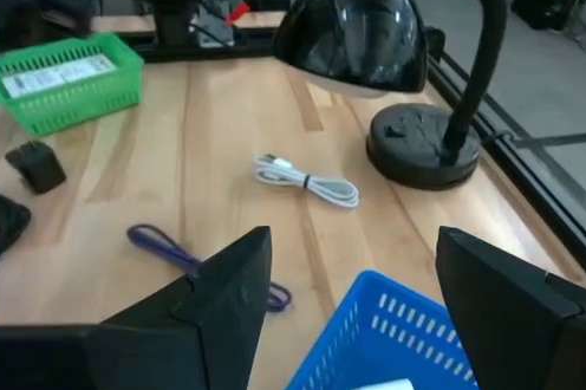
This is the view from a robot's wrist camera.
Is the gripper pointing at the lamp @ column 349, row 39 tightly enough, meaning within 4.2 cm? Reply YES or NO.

NO.

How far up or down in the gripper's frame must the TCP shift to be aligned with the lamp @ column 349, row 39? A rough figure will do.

2 in up.

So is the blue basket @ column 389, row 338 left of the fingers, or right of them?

Right.

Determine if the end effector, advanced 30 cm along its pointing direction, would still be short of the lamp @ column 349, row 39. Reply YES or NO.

NO.

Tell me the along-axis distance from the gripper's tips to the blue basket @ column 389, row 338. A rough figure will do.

5 in.

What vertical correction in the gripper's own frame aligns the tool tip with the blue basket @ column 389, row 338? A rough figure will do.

6 in down.

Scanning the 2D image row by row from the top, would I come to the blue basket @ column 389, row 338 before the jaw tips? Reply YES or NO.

NO.

